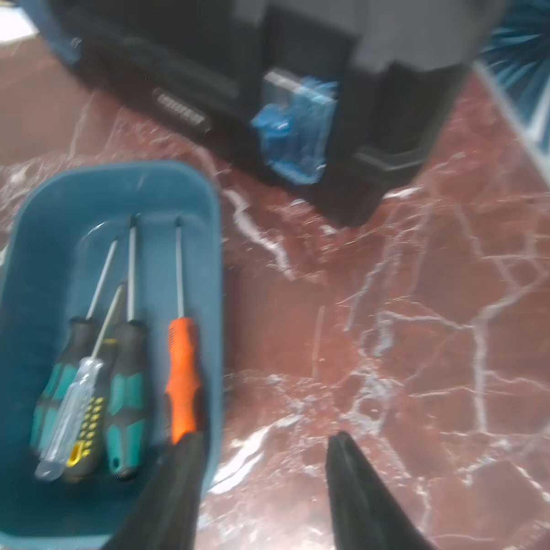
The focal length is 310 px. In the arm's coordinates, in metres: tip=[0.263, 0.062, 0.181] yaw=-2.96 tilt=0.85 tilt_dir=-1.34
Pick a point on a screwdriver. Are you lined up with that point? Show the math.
Screwdriver: pixel (183, 384)
Where the gripper would land if lowered vertically: (276, 421)
Offset right in the image: about -0.071 m
Offset up in the image: about 0.025 m
Image right, in the arm's axes = (cos(yaw), sin(yaw)) = (cos(-2.96), sin(-2.96)) = (-0.984, -0.181)
Image up, in the arm's axes = (-sin(yaw), cos(yaw)) = (0.181, -0.984)
Move = offset right * image right + offset up * image up = -0.071 * (-0.984, -0.181) + 0.025 * (0.181, -0.984) = (0.074, -0.012) m
New position = tip + move = (0.263, 0.062) + (0.074, -0.012) = (0.337, 0.050) m
Length of the move = sqrt(0.074^2 + (-0.012)^2) = 0.075 m
Lined up (within 0.02 m)? 0.075 >= 0.02, so no
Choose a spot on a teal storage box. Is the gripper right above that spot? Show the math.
Teal storage box: pixel (76, 212)
Where the gripper would land if lowered vertically: (276, 421)
Offset right in the image: about -0.182 m
Offset up in the image: about 0.164 m
Image right, in the arm's axes = (cos(yaw), sin(yaw)) = (cos(-2.96), sin(-2.96)) = (-0.984, -0.181)
Image up, in the arm's axes = (-sin(yaw), cos(yaw)) = (0.181, -0.984)
Move = offset right * image right + offset up * image up = -0.182 * (-0.984, -0.181) + 0.164 * (0.181, -0.984) = (0.209, -0.128) m
New position = tip + move = (0.263, 0.062) + (0.209, -0.128) = (0.472, -0.066) m
Length of the move = sqrt(0.209^2 + (-0.128)^2) = 0.245 m
Lined up (within 0.02 m)? 0.245 >= 0.02, so no
